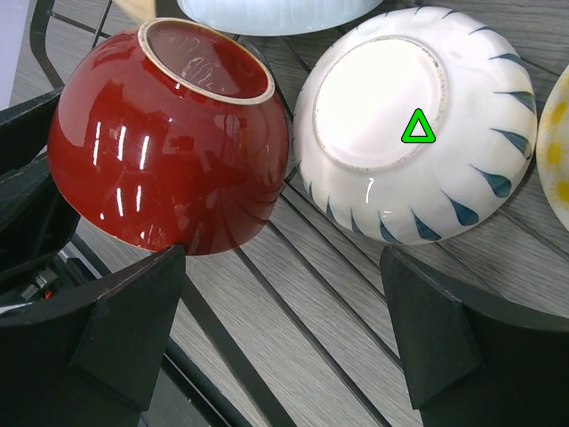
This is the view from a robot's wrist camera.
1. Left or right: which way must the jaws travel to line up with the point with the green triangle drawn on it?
right
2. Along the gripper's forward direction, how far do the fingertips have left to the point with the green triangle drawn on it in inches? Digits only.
1.0
